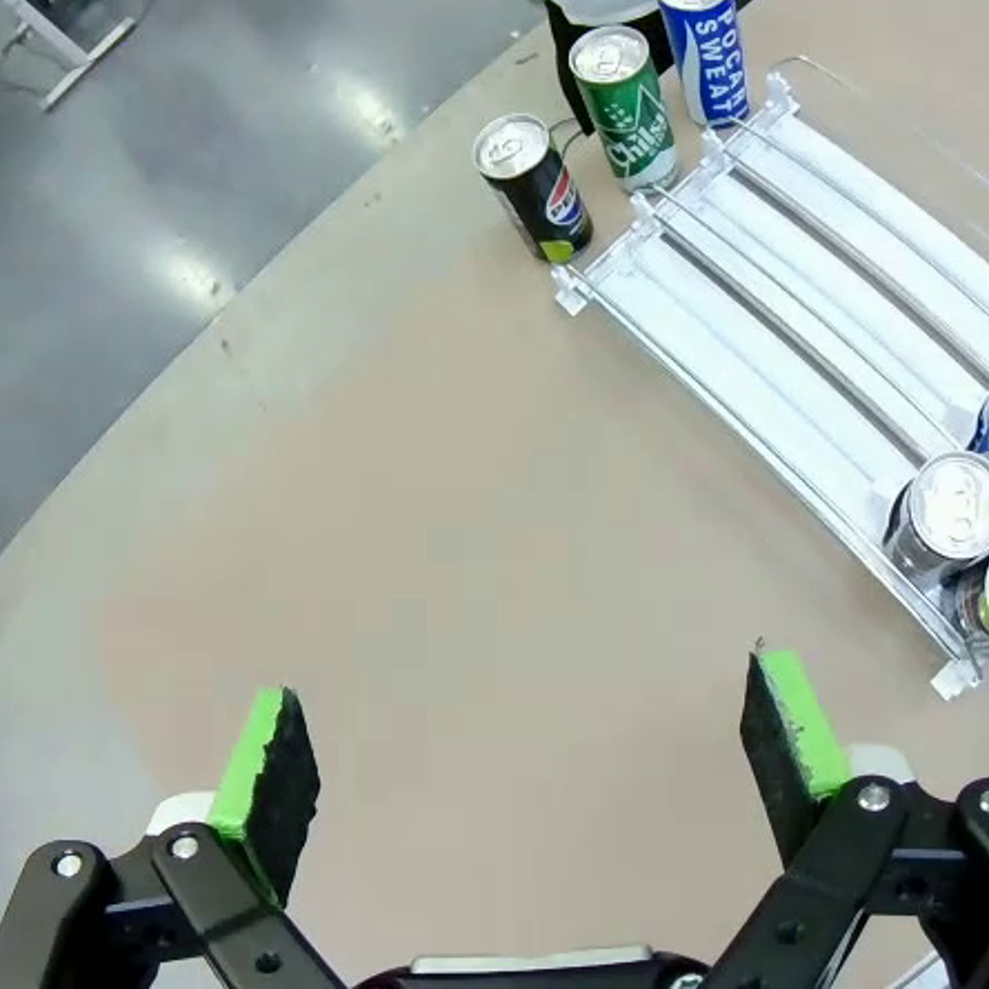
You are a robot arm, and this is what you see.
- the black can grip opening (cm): 4.8
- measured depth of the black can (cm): 48.6
